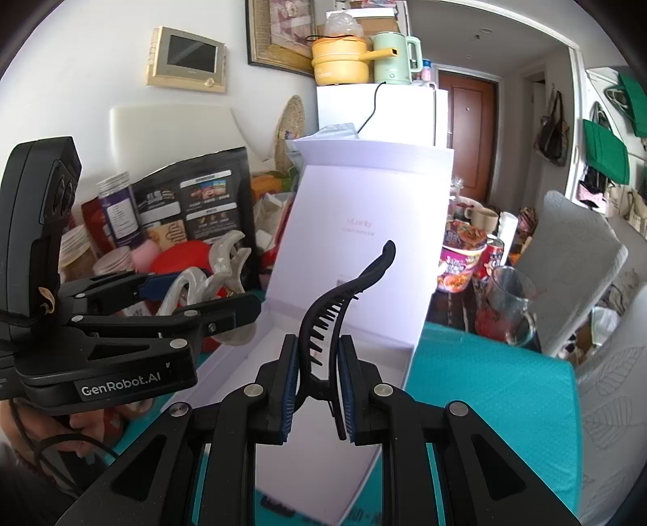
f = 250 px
Which one's nearer, the spot at pixel <365, 79> or the spot at pixel <466, 179>?
Answer: The spot at pixel <365, 79>
Determine whether the spot at pixel <508, 307> or the spot at pixel <253, 140> is closer to the camera.
Answer: The spot at pixel <508, 307>
Which sits closer to the camera, the spot at pixel <469, 202> or the spot at pixel <360, 229>, in this frame?
Answer: The spot at pixel <360, 229>
Now find how far the spot at pixel <508, 307> is from the spot at pixel <469, 202>. I need it in centimetres.
Answer: 62.6 cm
How far off is the spot at pixel <374, 68> from whoever took this picture (centimetres)?
Answer: 71.3 cm
